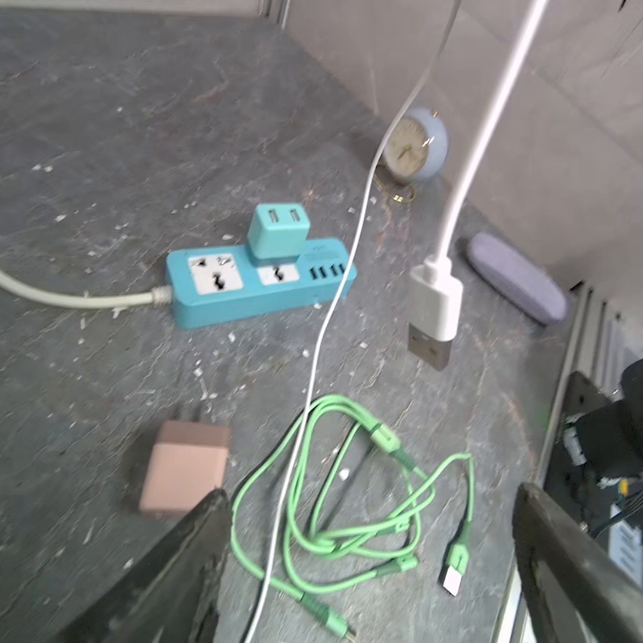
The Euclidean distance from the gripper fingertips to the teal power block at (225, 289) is 225 mm.
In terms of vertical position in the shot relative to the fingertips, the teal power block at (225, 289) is further up.
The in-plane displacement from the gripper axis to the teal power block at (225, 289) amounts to 114 mm to the left and 26 mm down.
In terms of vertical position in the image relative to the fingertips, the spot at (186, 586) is further down.
